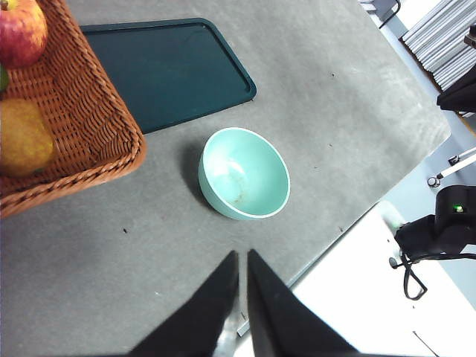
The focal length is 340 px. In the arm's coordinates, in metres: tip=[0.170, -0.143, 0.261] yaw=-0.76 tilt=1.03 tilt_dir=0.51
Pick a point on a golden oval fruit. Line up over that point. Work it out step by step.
Golden oval fruit: at (24, 137)
Going straight down, the gripper lands at: (122, 350)
Error right in the image: about -0.124 m
Error up in the image: about 0.148 m
Image right, in the arm's axes = (cos(yaw), sin(yaw)) = (cos(-0.76), sin(-0.76)) = (0.725, -0.689)
Image up, in the arm's axes = (-sin(yaw), cos(yaw)) = (0.689, 0.725)
Move = error right * image right + error up * image up = -0.124 * (0.725, -0.689) + 0.148 * (0.689, 0.725) = (0.012, 0.193) m
Goal = tip + move = (0.170, -0.143) + (0.012, 0.193) = (0.182, 0.050) m
Distance to move = sqrt(0.012^2 + 0.193^2) = 0.193 m
Lined up already (within 0.02 m)? 0.193 >= 0.02, so no
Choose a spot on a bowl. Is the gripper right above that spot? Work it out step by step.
Bowl: at (244, 173)
Going straight down, the gripper lands at: (122, 350)
Error right in the image: about 0.118 m
Error up in the image: about 0.227 m
Image right, in the arm's axes = (cos(yaw), sin(yaw)) = (cos(-0.76), sin(-0.76)) = (0.725, -0.689)
Image up, in the arm's axes = (-sin(yaw), cos(yaw)) = (0.689, 0.725)
Move = error right * image right + error up * image up = 0.118 * (0.725, -0.689) + 0.227 * (0.689, 0.725) = (0.242, 0.083) m
Goal = tip + move = (0.170, -0.143) + (0.242, 0.083) = (0.412, -0.060) m
Distance to move = sqrt(0.242^2 + 0.083^2) = 0.256 m
Lined up (within 0.02 m)? 0.256 >= 0.02, so no
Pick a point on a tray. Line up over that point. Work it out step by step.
Tray: at (167, 71)
Going straight down, the gripper lands at: (122, 350)
Error right in the image: about -0.012 m, ignoring height (the point only appears right of the landing spot because of the viewpoint)
Error up in the image: about 0.353 m
Image right, in the arm's axes = (cos(yaw), sin(yaw)) = (cos(-0.76), sin(-0.76)) = (0.725, -0.689)
Image up, in the arm's axes = (-sin(yaw), cos(yaw)) = (0.689, 0.725)
Move = error right * image right + error up * image up = -0.012 * (0.725, -0.689) + 0.353 * (0.689, 0.725) = (0.235, 0.264) m
Goal = tip + move = (0.170, -0.143) + (0.235, 0.264) = (0.405, 0.121) m
Distance to move = sqrt(0.235^2 + 0.264^2) = 0.353 m
Lined up already (within 0.02 m)? 0.353 >= 0.02, so no
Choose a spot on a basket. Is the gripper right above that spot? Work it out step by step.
Basket: at (89, 119)
Going straight down, the gripper lands at: (122, 350)
Error right in the image: about -0.084 m
Error up in the image: about 0.209 m
Image right, in the arm's axes = (cos(yaw), sin(yaw)) = (cos(-0.76), sin(-0.76)) = (0.725, -0.689)
Image up, in the arm's axes = (-sin(yaw), cos(yaw)) = (0.689, 0.725)
Move = error right * image right + error up * image up = -0.084 * (0.725, -0.689) + 0.209 * (0.689, 0.725) = (0.083, 0.209) m
Goal = tip + move = (0.170, -0.143) + (0.083, 0.209) = (0.253, 0.066) m
Distance to move = sqrt(0.083^2 + 0.209^2) = 0.225 m
Lined up (within 0.02 m)? 0.225 >= 0.02, so no
